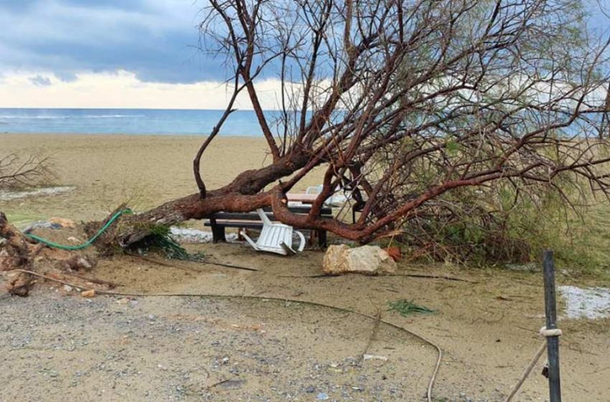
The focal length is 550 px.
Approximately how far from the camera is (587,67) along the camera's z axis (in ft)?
14.2

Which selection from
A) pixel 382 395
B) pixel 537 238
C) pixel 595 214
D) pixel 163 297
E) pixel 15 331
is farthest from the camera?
pixel 595 214

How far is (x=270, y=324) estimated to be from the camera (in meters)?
4.02

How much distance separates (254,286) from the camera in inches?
194

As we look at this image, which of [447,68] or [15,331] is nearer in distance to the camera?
[15,331]

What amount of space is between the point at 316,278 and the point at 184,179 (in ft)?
26.2

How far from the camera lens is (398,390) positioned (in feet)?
10.1

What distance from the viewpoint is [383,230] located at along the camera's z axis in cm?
547

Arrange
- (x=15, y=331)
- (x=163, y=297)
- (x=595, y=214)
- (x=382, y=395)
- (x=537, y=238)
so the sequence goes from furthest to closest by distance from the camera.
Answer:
1. (x=595, y=214)
2. (x=537, y=238)
3. (x=163, y=297)
4. (x=15, y=331)
5. (x=382, y=395)

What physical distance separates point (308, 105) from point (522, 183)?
7.35 feet

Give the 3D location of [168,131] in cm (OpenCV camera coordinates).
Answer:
(-1046, -530, 4228)

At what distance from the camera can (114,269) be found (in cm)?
520

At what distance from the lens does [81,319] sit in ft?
13.2

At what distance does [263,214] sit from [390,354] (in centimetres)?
297

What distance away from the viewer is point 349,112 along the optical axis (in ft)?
17.4

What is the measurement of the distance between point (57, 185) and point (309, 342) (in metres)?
9.54

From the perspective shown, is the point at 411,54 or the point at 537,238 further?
the point at 537,238

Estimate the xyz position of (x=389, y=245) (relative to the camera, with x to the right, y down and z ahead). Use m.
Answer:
(0.82, 0.43, 5.41)

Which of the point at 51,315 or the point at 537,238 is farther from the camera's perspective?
the point at 537,238

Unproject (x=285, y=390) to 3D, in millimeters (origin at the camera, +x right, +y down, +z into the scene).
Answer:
(-109, 1046, 3057)

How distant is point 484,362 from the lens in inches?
137

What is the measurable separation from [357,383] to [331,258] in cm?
222

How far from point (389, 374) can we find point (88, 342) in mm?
1949
